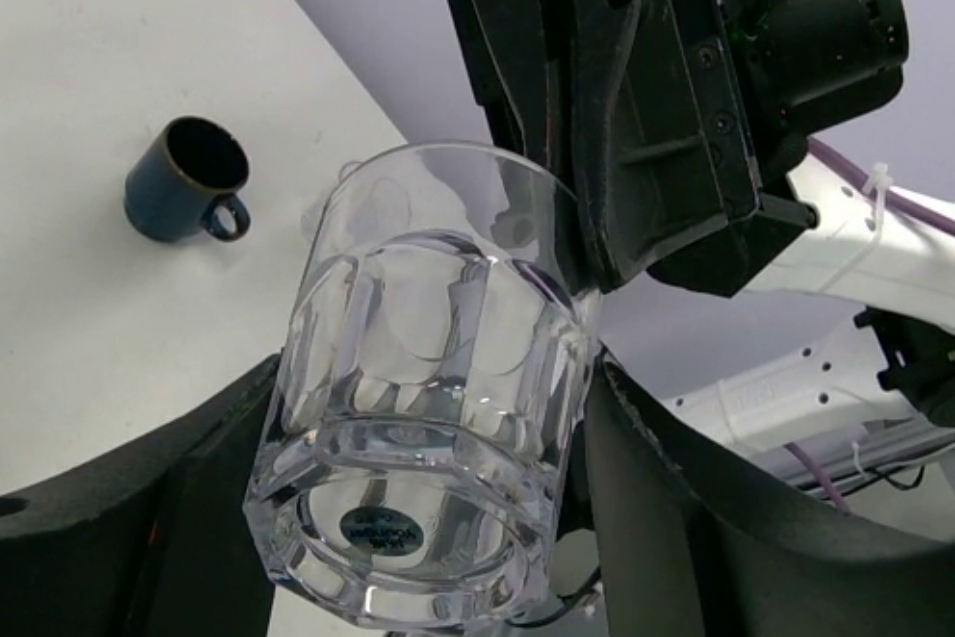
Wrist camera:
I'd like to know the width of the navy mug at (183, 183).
8.1 cm
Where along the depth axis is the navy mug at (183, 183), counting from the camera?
49.3 cm
